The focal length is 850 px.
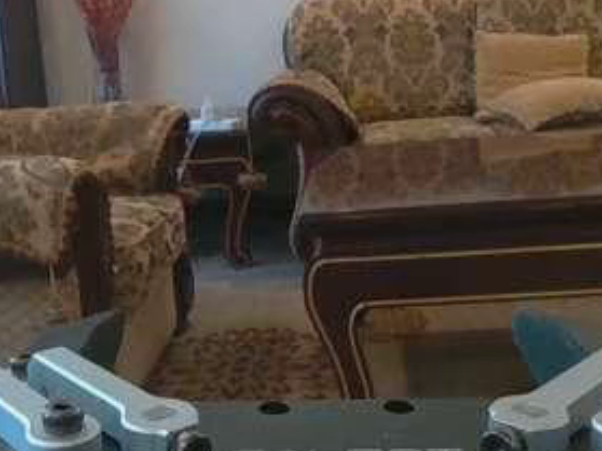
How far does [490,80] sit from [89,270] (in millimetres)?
2084

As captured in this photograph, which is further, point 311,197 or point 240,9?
point 240,9

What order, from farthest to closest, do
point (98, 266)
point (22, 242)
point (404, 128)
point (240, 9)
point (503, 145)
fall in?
point (240, 9) → point (404, 128) → point (503, 145) → point (98, 266) → point (22, 242)

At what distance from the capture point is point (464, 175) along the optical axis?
188.9cm

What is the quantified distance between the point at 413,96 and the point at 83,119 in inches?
58.56

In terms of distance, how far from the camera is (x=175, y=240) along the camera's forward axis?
210.6 centimetres

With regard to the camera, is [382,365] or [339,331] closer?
[339,331]

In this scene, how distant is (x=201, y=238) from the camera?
3.443 m

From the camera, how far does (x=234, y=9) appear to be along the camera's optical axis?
3.671 m

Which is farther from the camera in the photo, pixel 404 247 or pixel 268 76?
pixel 268 76

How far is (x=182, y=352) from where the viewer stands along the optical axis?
7.773 feet

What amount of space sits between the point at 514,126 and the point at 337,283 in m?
1.437

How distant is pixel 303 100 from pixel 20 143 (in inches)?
37.86

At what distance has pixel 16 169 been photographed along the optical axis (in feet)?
4.786

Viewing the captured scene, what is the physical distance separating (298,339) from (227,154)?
2.793 feet

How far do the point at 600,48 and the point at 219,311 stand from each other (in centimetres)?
185.9

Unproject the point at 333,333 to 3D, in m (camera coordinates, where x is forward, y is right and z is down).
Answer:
(1.748, 0.064, 0.213)

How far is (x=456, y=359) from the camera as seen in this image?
2219 mm

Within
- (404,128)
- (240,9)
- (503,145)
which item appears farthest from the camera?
(240,9)

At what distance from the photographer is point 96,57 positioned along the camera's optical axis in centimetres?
361.3

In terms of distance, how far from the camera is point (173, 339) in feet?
8.073

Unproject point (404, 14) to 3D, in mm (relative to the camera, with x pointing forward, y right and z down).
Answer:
(3377, 417, -855)

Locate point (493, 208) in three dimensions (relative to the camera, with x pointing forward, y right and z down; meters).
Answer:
(1.637, 0.365, -0.036)
